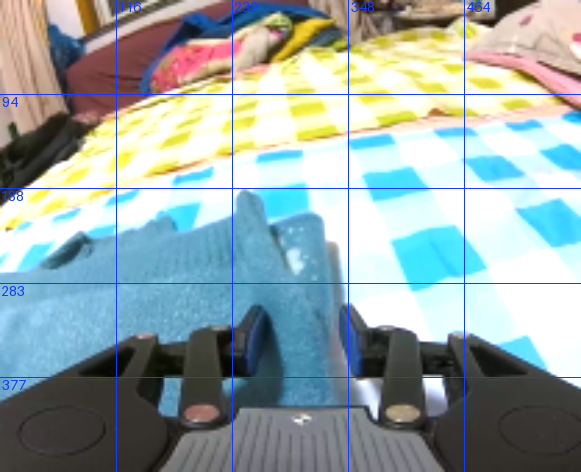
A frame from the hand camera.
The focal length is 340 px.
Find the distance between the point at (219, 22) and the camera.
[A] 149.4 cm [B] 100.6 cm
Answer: A
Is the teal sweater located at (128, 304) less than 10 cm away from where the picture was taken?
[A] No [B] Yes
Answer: A
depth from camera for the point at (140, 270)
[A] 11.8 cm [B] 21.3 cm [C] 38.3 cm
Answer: B
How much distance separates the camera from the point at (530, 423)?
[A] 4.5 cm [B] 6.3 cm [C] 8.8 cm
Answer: A
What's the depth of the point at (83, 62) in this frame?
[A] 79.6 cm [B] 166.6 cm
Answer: B
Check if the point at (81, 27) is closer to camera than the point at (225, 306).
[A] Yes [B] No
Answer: B
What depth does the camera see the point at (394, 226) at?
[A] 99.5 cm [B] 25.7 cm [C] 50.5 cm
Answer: B
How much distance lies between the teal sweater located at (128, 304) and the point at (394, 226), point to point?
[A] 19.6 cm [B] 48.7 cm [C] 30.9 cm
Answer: A
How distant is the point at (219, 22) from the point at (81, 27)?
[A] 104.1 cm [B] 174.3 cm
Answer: A
